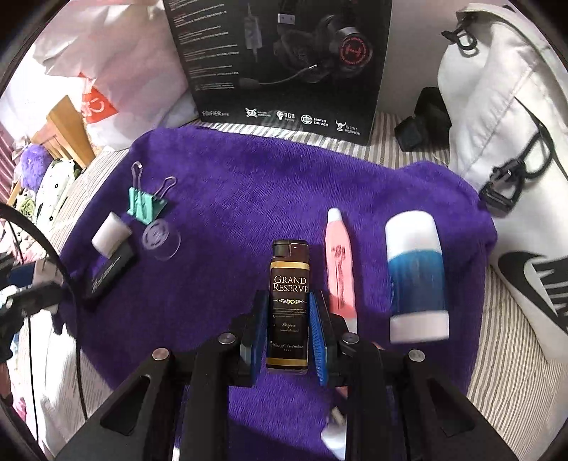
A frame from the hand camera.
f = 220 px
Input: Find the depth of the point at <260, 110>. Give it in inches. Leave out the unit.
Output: 8.0
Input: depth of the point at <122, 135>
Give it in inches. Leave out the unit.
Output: 8.1
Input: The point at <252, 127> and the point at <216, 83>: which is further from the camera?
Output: point at <252, 127>
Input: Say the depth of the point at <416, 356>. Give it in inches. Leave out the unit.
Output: 2.5
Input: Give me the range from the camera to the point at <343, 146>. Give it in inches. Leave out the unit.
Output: 7.9
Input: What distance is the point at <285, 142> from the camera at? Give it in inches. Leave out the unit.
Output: 6.0
